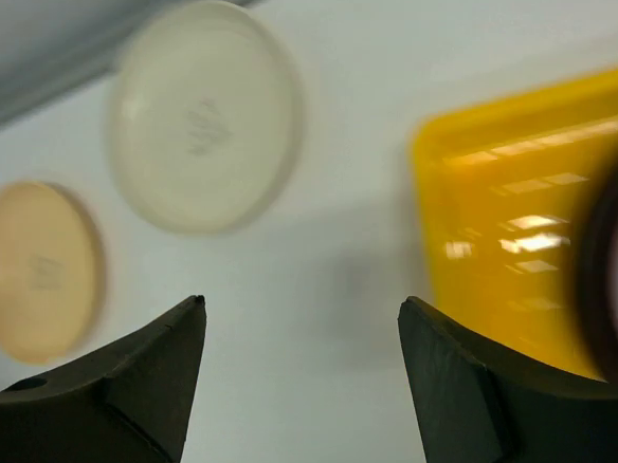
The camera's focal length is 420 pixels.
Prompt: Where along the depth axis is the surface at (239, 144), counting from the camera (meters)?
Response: 0.351 m.

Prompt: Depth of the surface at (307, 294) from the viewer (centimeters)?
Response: 33.3 cm.

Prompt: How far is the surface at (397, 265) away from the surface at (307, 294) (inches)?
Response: 3.0 in.

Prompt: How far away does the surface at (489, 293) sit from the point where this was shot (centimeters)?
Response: 27.9 cm.

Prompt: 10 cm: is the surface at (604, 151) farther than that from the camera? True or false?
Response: True.

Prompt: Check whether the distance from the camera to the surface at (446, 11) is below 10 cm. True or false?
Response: False.

